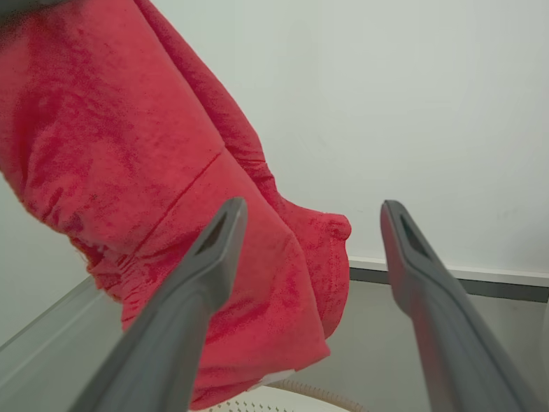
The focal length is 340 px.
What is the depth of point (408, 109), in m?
0.63
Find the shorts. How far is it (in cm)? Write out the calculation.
Position in the image: (136, 153)
Edges: (25, 16), (309, 365)
Span in pixels = √((309 - 25)² + (365 - 16)²) = 450 px
Actual span ≈ 20.5 cm
Distance from the camera = focal length · actual span / span in pixels = 340 · 20.5 / 450 = 15.5 cm
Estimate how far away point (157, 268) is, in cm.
15.0
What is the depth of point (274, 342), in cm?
17.2
